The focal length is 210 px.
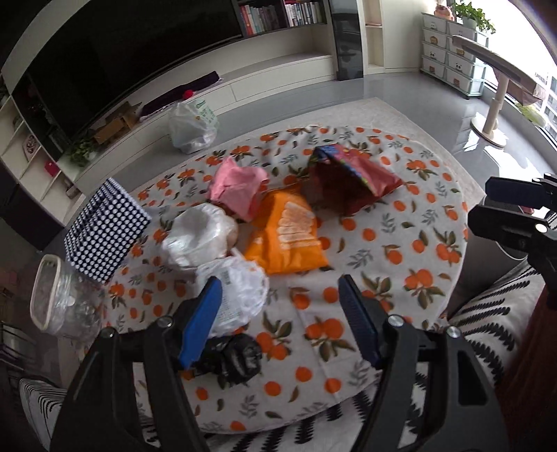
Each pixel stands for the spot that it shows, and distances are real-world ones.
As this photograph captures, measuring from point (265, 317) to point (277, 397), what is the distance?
4.21 inches

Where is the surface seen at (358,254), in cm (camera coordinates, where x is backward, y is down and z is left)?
(-27.0, 3.8, -10.4)

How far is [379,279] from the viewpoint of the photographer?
244 mm

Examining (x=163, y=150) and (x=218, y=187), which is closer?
(x=218, y=187)

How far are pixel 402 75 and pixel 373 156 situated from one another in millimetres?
2034

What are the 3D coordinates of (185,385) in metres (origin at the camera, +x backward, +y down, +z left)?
(-0.213, 0.221, 0.130)

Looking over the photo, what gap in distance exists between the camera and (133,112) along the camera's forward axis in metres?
1.35

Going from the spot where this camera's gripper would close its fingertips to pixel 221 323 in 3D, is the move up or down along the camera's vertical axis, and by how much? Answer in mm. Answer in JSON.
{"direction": "down", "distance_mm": 66}

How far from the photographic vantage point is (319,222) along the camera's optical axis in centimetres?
30.9

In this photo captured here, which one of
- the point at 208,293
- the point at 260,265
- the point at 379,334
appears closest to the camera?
the point at 379,334

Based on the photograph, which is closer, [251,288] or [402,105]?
[251,288]

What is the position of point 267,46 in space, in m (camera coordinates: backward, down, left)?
(-1.387, -1.578, 0.109)

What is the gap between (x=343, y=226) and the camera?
29.7 cm

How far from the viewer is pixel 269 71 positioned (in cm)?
134.3

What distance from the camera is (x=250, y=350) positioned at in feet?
0.67

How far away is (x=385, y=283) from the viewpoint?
0.24 metres

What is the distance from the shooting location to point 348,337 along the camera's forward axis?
217 millimetres

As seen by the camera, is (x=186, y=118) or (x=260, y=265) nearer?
(x=260, y=265)

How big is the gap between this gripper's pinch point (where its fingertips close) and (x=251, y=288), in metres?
0.09

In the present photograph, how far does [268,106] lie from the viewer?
139.1 centimetres

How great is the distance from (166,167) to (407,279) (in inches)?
57.73

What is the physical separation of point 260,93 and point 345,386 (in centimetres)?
180.2

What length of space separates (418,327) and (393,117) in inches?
49.96

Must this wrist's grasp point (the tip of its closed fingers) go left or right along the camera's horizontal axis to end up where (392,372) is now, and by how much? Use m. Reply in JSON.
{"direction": "right", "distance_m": 0.035}

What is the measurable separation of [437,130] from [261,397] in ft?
4.80

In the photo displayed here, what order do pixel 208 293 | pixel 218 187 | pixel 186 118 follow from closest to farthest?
pixel 208 293, pixel 218 187, pixel 186 118

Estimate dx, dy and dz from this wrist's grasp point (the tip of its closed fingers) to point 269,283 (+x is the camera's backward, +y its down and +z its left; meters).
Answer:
(-0.142, 0.041, 0.013)
